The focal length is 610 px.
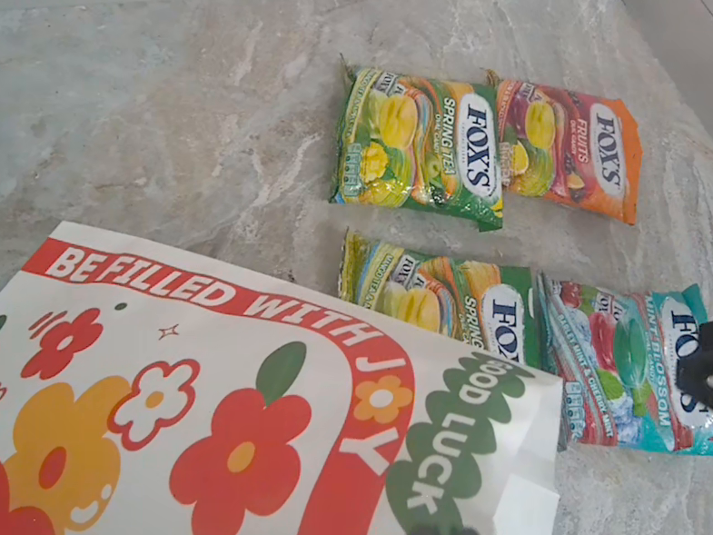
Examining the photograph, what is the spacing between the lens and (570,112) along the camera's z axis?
23.10 inches

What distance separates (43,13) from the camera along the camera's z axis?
507 millimetres

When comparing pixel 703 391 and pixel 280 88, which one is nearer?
pixel 703 391

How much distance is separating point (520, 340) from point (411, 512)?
340 millimetres

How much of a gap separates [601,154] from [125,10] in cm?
45.6

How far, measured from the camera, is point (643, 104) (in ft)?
2.112

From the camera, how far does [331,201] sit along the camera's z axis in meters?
0.498

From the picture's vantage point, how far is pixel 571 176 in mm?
557

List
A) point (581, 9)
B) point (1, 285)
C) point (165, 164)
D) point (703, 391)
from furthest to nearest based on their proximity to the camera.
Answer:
point (581, 9), point (165, 164), point (1, 285), point (703, 391)

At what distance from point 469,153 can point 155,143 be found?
258mm

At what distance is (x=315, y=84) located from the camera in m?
0.545

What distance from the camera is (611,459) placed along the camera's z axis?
0.461 meters

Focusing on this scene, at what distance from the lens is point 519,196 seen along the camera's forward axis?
549mm

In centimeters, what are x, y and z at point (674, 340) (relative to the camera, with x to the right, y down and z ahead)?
(27.6, 5.9, 50.0)

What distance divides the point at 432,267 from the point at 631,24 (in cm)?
45.2

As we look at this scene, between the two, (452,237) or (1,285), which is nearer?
(1,285)

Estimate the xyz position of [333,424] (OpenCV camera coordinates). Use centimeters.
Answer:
(-0.5, 4.0, 17.8)

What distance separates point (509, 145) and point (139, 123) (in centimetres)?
31.9

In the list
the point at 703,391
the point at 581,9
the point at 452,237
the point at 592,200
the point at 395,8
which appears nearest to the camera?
the point at 703,391

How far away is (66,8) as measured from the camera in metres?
0.516

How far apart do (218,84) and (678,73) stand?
0.582 m

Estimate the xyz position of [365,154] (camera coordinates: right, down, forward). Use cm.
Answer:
(1.0, -8.8, 50.1)
